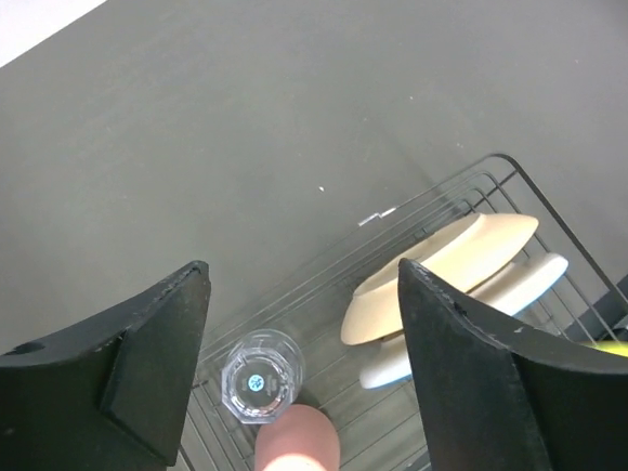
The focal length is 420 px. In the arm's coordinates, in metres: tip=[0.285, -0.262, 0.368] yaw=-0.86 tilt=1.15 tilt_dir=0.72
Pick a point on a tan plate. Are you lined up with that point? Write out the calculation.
Tan plate: at (468, 250)
Spot straight below the gripper: (308, 315)
Gap right in the picture ≈ 0.119 m
Gap up in the picture ≈ 0.039 m
Picture right, in the arm's axes = (cos(yaw), sin(yaw)) = (cos(-0.86), sin(-0.86)) = (0.652, -0.758)
Picture up, in the arm's axes = (-sin(yaw), cos(yaw)) = (0.758, 0.652)
Move = gap right × picture right + gap up × picture up = 0.119 × (0.652, -0.758) + 0.039 × (0.758, 0.652) = (0.107, -0.065) m
New position = tip + move = (0.285, -0.262) + (0.107, -0.065) = (0.392, -0.327) m
Length of the move = √(0.107² + (-0.065)²) = 0.125 m
Lined up (within 0.02 m)? 0.125 ≥ 0.02, so no
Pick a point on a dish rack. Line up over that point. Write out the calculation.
Dish rack: at (376, 421)
Spot straight below the gripper: (308, 315)
Gap right in the picture ≈ 0.074 m
Gap up in the picture ≈ -0.112 m
Picture right, in the arm's axes = (cos(yaw), sin(yaw)) = (cos(-0.86), sin(-0.86)) = (0.652, -0.758)
Picture up, in the arm's axes = (-sin(yaw), cos(yaw)) = (0.758, 0.652)
Move = gap right × picture right + gap up × picture up = 0.074 × (0.652, -0.758) + (-0.112) × (0.758, 0.652) = (-0.037, -0.129) m
New position = tip + move = (0.285, -0.262) + (-0.037, -0.129) = (0.248, -0.391) m
Length of the move = √((-0.037)² + (-0.129)²) = 0.134 m
Lined up to begin with (within 0.02 m)? 0.134 ≥ 0.02, so no
